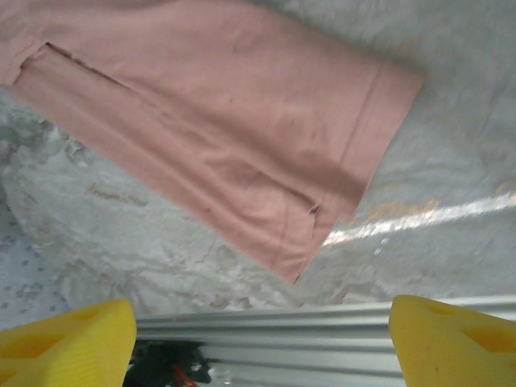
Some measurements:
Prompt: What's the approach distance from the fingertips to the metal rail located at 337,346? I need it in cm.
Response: 15.8 centimetres.

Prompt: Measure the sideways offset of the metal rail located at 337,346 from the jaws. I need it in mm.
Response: Right by 81 millimetres.

